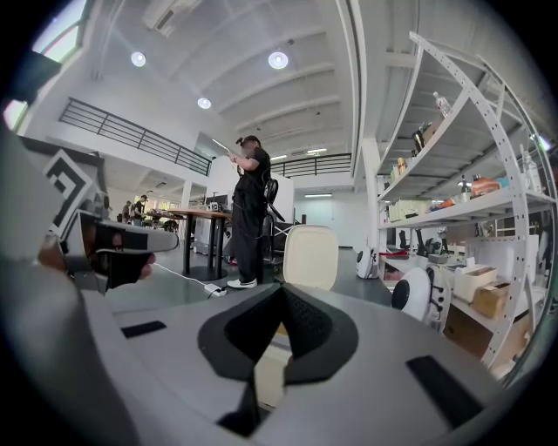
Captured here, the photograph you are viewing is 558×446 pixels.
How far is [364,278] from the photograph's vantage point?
138.5cm

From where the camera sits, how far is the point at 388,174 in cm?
155.9

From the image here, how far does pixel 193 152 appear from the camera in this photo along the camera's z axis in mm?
4397

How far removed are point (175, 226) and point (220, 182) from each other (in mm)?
2452

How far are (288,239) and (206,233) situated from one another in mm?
2322

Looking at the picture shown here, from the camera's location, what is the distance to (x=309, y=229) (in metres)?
0.455

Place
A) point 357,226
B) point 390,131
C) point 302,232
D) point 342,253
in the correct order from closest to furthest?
1. point 302,232
2. point 390,131
3. point 342,253
4. point 357,226

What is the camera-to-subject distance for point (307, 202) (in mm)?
5061

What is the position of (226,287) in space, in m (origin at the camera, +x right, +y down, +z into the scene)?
(-0.511, 0.643, 1.114)

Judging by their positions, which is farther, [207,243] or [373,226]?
[207,243]

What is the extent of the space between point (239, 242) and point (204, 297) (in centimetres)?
56.0

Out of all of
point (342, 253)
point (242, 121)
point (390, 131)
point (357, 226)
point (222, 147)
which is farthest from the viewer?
point (222, 147)

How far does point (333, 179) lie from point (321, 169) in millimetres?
656

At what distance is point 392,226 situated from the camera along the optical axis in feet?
3.680

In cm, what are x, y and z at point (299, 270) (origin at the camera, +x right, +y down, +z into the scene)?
(6.7, 17.6, 43.9)

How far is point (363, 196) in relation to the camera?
4150 millimetres

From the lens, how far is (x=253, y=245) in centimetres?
119.5

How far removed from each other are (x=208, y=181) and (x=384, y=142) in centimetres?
552.1

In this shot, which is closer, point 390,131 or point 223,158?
point 390,131

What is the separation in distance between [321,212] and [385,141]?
3139 millimetres

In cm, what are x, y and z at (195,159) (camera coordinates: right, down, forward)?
(-339.4, -242.7, 448.6)

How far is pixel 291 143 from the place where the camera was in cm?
593.4

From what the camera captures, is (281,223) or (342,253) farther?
(342,253)
